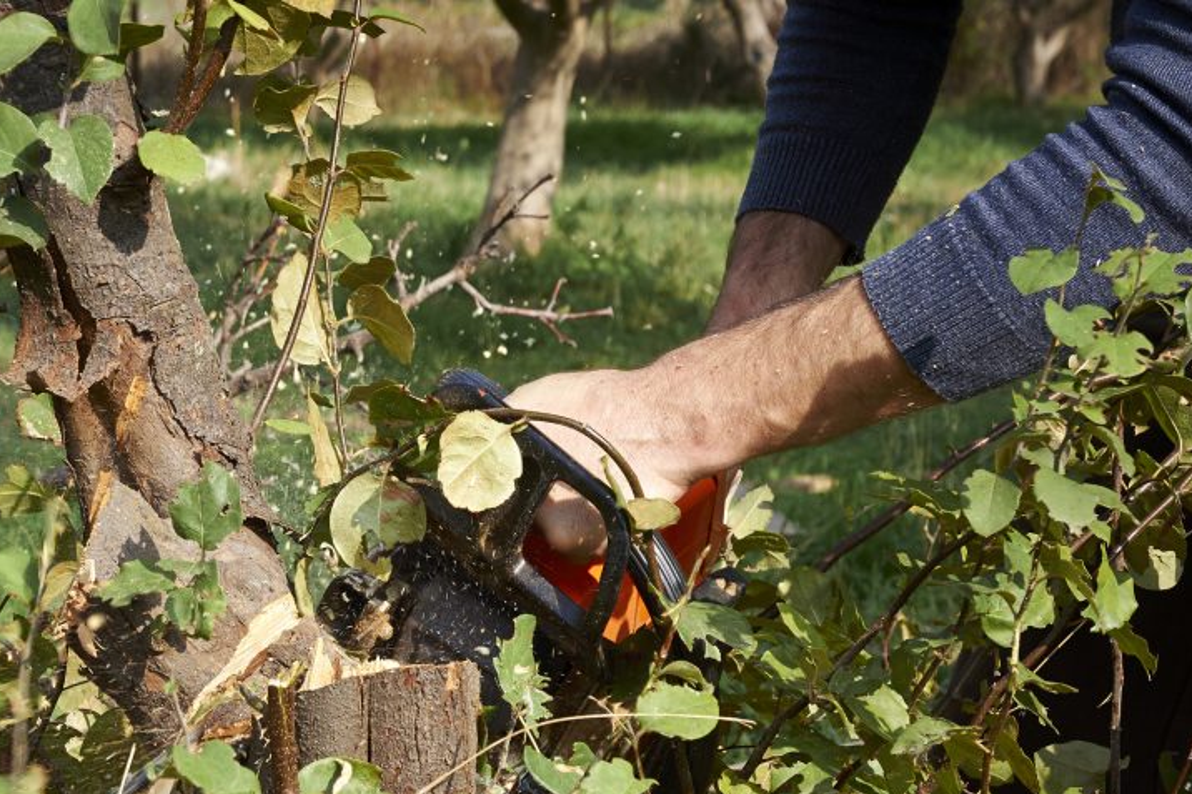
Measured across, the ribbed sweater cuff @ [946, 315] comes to 0.09 m.
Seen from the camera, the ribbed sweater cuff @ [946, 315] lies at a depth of 1.23 m.
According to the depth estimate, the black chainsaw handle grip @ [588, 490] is 1.17 m from the camera.
